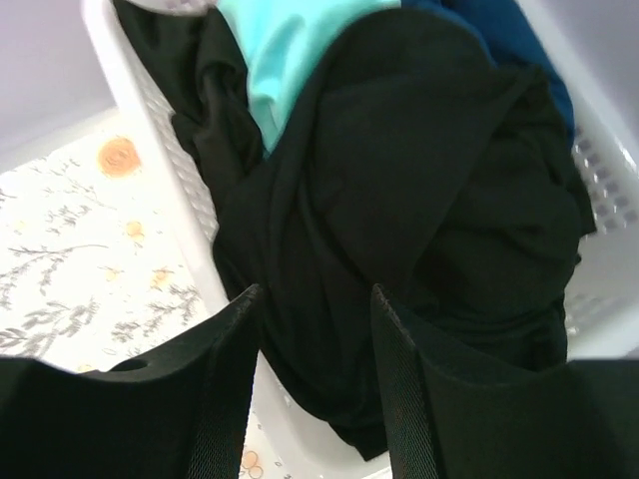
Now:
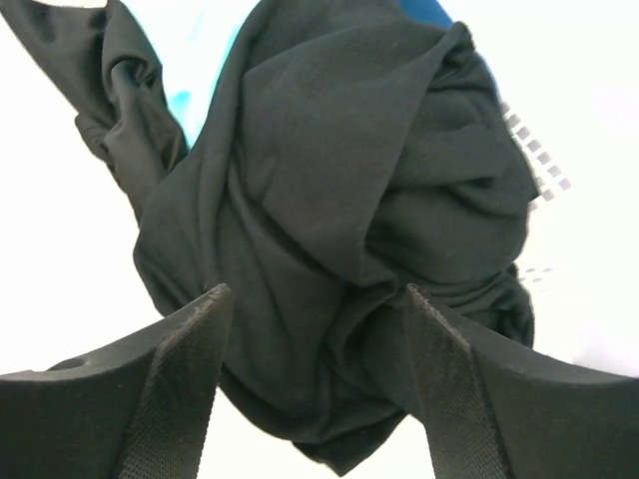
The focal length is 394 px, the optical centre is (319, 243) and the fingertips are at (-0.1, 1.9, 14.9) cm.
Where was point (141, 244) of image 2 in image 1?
[219, 239]
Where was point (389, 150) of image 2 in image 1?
[445, 195]
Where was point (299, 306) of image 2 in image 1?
[347, 311]
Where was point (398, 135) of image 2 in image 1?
[455, 182]
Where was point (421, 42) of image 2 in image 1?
[492, 88]
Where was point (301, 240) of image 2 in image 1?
[356, 260]
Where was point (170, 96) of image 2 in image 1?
[252, 99]
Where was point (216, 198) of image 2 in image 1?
[285, 208]
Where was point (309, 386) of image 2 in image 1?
[348, 378]
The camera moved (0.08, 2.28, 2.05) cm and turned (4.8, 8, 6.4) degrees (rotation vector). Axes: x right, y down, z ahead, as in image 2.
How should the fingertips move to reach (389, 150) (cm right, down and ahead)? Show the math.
Match in image 1: (445, 195)
Lens distortion: small
With the camera's turn undone = (445, 195) rotated by (-4.8, -8, -6.4) degrees = (382, 219)
Shift in y = 219 - 150 = 69 px
Pixels from centre = 219 - 243 = -24 px
Depth = (focal length · move down - pixels from centre · move ahead) / shift = (394 · 2.28 - (-24) · 2.05) / 69 = (898.32 - (-49.2)) / 69 = 947.52 / 69 = 13.7 cm
Right of the camera = (x - centre x) · depth / focal length = (389 - 319) · 13.7 / 394 = 2.4 cm
Down from the camera = (y - centre y) · depth / focal length = (150 - 243) · 13.7 / 394 = -3.2 cm
From the fingertips = (right, down, depth) - fingertips = (2.4, -3.2, 13.7) - (-0.1, 1.9, 14.9) = (2.5, -5.1, -1.2) cm
If I closed now, would that point be between the fingertips? no
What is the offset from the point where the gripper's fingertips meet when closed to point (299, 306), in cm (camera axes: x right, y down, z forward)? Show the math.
Match in image 1: (347, 311)
Lens distortion: small
With the camera's turn undone = (347, 311) rotated by (-4.8, -8, -6.4) degrees = (301, 345)
Shift in y = 345 - 306 = 39 px
Pixels from centre = 345 - 243 = 102 px
Depth = (focal length · move down - pixels from centre · move ahead) / shift = (394 · 2.28 - 102 · 2.05) / 39 = (898.32 - 209.1) / 39 = 689.22 / 39 = 17.7 cm
Right of the camera = (x - centre x) · depth / focal length = (299 - 319) · 17.7 / 394 = -0.9 cm
Down from the camera = (y - centre y) · depth / focal length = (306 - 243) · 17.7 / 394 = 2.8 cm
From the fingertips = (right, down, depth) - fingertips = (-0.9, 2.8, 17.7) - (-0.1, 1.9, 14.9) = (-0.8, 0.9, 2.8) cm
If I closed now, would that point be between the fingertips? no
